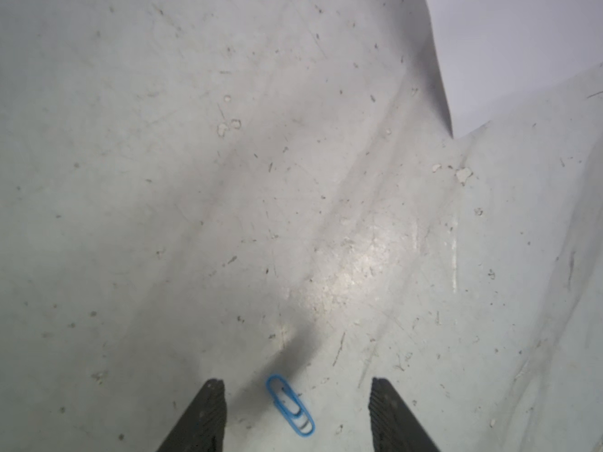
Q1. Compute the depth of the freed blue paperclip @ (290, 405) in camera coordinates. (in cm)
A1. That's 12 centimeters.

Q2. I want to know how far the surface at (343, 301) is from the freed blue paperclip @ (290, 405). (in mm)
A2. It comes to 41 millimeters.

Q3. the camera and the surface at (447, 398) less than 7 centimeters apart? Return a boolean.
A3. False

